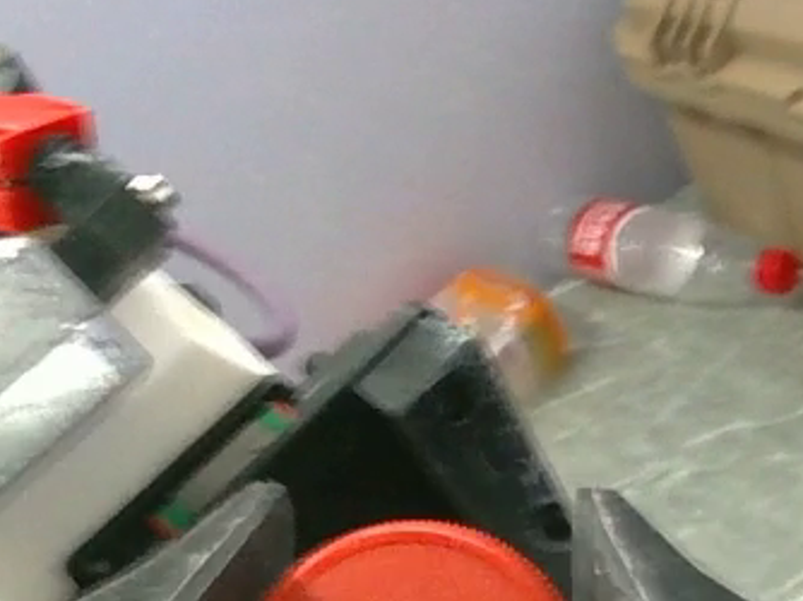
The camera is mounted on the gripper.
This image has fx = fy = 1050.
If the bottle seen at (650, 251) were slid straight up to the top edge of the photo, would it still be in the right half?
yes
Reading the photo right to left like a line of Arabic text, do you come to the bottle seen at (650, 251) after or before the photo's centre?
before
